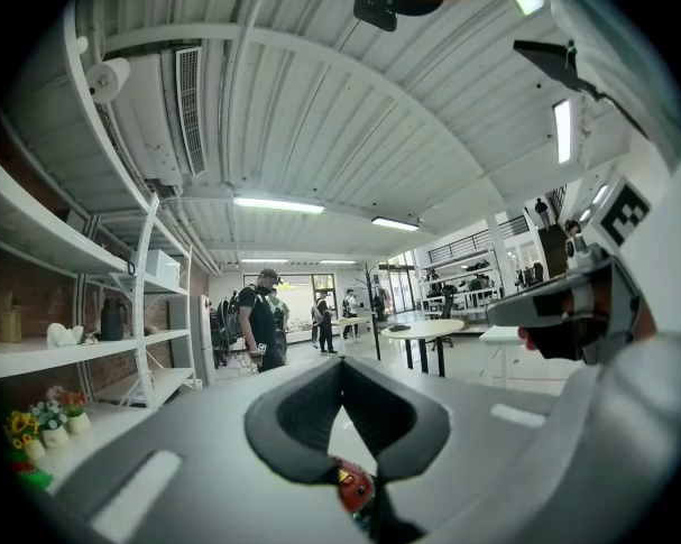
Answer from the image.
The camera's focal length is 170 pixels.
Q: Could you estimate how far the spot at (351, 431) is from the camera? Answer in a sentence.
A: The estimated depth of the spot at (351, 431) from the camera is 107.4 cm.
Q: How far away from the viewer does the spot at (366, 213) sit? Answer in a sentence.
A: From the viewpoint of this photo, the spot at (366, 213) is 289.1 cm away.
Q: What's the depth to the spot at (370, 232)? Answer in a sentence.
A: The camera sees the spot at (370, 232) at a depth of 391.8 cm.
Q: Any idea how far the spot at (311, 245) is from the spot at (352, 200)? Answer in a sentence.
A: The estimated distance from the spot at (352, 200) to the spot at (311, 245) is 190.2 cm.
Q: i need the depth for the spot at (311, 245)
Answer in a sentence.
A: In camera coordinates, the spot at (311, 245) has a depth of 421.8 cm.
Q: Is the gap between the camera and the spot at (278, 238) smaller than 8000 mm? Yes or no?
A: yes
